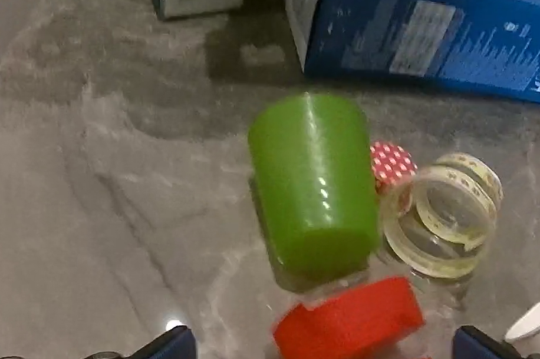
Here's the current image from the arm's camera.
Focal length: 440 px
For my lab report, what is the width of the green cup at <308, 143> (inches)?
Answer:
2.5
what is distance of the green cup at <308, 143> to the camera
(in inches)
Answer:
8.9
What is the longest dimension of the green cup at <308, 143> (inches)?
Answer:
4.1
